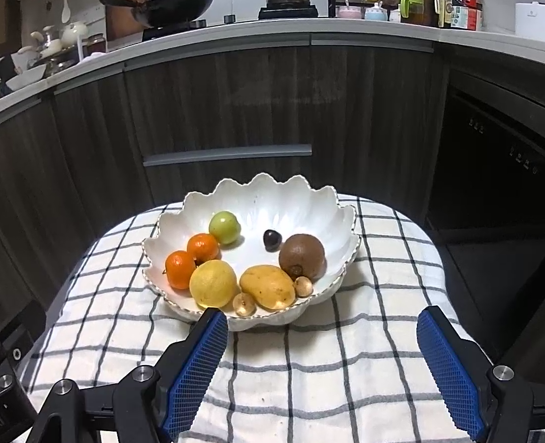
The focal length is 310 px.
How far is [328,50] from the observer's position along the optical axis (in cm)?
75.7

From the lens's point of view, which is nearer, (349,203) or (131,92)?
(349,203)

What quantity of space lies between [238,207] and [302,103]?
0.496 metres

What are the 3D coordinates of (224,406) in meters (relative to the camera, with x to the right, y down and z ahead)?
(-0.054, 0.183, 0.266)

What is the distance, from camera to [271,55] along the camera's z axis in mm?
786

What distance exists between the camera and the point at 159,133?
95.6 cm

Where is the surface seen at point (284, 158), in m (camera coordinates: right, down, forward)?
(0.035, -0.200, 0.966)

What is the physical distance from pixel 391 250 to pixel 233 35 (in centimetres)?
70.8

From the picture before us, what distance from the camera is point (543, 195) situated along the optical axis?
367 millimetres

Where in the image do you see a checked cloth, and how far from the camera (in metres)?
(317, 393), 0.269 metres

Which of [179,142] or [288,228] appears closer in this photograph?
[288,228]

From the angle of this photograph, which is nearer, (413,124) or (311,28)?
(311,28)

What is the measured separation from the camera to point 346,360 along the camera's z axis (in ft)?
0.970

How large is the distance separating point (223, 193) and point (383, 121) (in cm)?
60.0

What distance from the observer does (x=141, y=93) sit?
876mm

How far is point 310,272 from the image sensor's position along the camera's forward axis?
36.8cm

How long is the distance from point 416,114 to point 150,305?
866 millimetres

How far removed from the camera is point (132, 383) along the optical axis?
0.072 metres

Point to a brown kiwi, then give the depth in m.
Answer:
[302, 257], 0.366 m

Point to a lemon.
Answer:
[213, 284]

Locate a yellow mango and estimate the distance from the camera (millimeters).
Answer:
(268,286), 345 millimeters

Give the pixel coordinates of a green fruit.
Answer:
(224, 227)

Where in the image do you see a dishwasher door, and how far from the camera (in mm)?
[516,175], 450 mm
